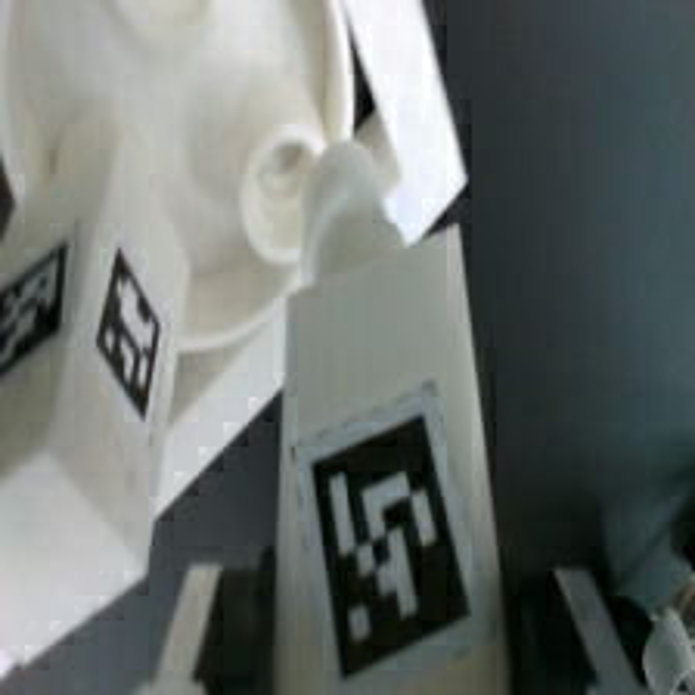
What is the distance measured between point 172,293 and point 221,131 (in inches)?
1.58

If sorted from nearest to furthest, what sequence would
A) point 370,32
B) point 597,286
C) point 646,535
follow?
point 370,32 < point 597,286 < point 646,535

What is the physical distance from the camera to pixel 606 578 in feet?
1.517

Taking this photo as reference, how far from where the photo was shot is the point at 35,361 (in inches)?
4.46

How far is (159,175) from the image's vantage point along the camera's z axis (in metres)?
0.174

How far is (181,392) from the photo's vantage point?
0.646 ft

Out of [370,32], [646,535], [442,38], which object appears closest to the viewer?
[370,32]

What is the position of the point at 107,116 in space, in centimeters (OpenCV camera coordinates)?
(-7.8, -4.1, 15.7)

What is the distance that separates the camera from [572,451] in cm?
35.1

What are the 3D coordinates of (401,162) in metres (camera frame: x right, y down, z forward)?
(0.018, -0.036, 0.175)

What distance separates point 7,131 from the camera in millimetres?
135

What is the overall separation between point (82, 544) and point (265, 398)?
0.092 meters

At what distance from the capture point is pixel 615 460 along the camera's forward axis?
0.375 metres

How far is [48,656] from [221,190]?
0.203 metres

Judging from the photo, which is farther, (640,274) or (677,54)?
(640,274)

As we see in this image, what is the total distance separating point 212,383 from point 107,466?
0.074m

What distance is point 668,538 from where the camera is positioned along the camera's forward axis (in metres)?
0.468

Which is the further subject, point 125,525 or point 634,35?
point 634,35

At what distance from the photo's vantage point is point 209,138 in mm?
174

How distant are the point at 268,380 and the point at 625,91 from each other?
18.1cm

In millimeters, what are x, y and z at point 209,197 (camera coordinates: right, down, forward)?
(-53, -30, 183)

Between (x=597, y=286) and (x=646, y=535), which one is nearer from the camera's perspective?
(x=597, y=286)
